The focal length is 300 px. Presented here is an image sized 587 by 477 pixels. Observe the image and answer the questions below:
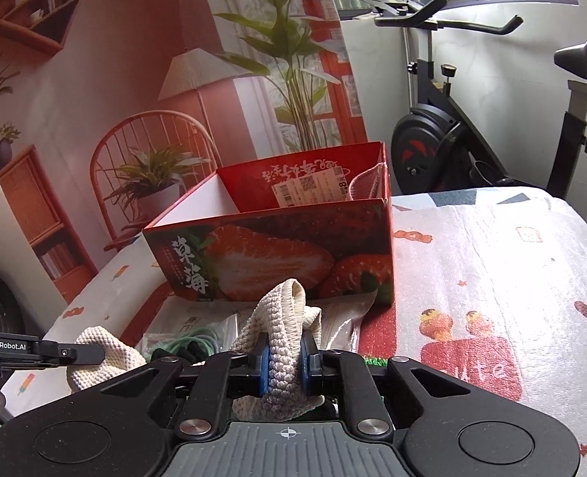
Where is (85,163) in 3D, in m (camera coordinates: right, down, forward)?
(-0.635, -0.249, 0.752)

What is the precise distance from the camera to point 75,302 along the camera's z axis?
52.7 cm

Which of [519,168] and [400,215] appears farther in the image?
[519,168]

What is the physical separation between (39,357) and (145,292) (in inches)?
13.45

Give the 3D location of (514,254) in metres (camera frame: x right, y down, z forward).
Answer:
(0.300, 0.014, 0.329)

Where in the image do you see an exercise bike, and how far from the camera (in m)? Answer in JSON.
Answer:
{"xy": [461, 138], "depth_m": 0.864}

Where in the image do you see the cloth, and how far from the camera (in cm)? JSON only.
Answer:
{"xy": [276, 332], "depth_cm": 12.2}

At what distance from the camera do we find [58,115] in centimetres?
65.5

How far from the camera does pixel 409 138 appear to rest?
3.706 feet

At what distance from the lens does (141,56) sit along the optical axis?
0.685m

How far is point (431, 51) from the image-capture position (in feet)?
2.696

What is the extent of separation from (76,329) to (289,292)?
0.519 m

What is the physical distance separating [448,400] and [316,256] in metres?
0.255

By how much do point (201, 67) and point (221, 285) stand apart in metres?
0.706

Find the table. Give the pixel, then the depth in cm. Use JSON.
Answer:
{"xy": [501, 268], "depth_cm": 31.7}

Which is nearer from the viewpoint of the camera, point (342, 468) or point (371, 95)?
point (342, 468)

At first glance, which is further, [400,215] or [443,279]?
[400,215]

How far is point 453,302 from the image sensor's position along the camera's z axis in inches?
11.75

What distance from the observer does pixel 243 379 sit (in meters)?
0.085

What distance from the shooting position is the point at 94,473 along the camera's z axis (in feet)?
0.105
